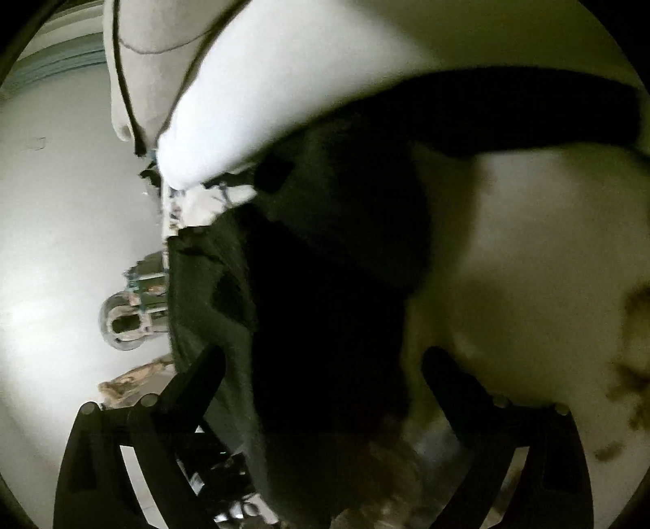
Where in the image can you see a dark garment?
[325,285]

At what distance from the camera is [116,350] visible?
4.647ft

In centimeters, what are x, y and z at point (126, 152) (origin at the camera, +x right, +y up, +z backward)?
(-151.8, 97.2, -129.9)

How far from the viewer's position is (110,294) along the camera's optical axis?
4.699 feet

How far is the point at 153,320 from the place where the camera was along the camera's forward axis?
1.560 m

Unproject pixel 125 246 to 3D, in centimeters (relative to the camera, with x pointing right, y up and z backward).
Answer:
(-154.1, 24.2, -149.1)

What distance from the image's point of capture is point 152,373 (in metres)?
1.576

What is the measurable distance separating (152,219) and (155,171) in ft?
1.390

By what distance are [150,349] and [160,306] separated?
1.678 ft

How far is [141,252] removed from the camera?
160.3 centimetres

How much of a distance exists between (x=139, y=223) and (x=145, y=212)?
0.101 meters

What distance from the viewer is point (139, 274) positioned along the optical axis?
1366 mm

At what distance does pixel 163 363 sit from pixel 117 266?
34.38 inches

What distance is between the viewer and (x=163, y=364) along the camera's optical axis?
167.4 cm

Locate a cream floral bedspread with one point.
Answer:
(528, 252)

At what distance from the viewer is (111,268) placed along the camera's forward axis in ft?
4.660
